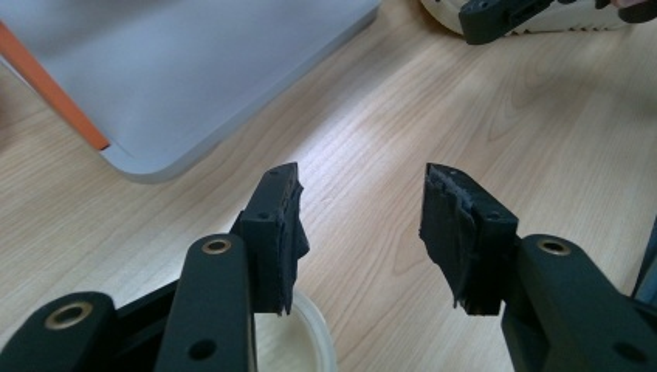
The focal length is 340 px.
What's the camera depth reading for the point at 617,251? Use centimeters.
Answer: 22.5 centimetres
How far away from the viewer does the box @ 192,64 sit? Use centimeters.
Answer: 21.7 centimetres
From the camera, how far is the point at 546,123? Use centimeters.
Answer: 26.4 centimetres
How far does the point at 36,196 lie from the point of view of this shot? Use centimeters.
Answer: 17.3 centimetres
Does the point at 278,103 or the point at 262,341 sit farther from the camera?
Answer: The point at 278,103
